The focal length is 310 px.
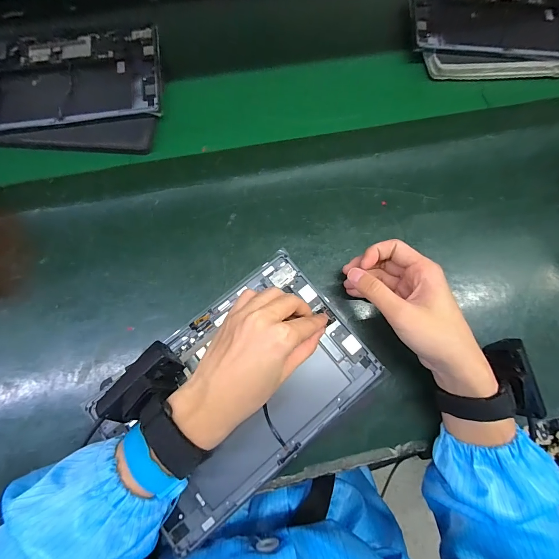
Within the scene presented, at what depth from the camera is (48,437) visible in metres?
0.325

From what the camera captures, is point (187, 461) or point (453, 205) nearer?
point (187, 461)

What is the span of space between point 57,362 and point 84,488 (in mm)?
164

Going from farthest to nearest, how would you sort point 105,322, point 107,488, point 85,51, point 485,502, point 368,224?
point 85,51, point 368,224, point 105,322, point 485,502, point 107,488

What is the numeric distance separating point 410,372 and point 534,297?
0.567ft

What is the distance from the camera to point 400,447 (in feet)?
1.050

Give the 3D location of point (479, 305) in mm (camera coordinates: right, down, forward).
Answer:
(234, 30, 355)

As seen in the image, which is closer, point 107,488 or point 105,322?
point 107,488

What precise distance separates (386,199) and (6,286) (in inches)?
18.29

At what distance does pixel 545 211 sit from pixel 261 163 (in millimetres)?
373

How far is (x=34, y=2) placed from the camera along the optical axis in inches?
18.56

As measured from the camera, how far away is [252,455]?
1.003 feet

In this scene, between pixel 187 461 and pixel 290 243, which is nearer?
pixel 187 461

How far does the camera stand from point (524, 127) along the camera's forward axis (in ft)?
1.390

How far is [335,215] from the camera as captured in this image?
1.280ft

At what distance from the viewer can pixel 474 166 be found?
41.2 cm

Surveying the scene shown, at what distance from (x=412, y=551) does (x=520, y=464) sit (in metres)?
0.457

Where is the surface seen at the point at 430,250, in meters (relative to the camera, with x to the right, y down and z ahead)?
(0.188, -0.036, 0.380)

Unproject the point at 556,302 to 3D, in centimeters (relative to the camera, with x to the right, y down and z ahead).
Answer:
(32.6, 2.7, 35.6)

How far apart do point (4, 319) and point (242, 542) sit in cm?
34.0

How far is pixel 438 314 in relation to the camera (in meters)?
0.265

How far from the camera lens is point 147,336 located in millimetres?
348

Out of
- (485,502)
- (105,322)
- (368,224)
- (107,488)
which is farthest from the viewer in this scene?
(368,224)
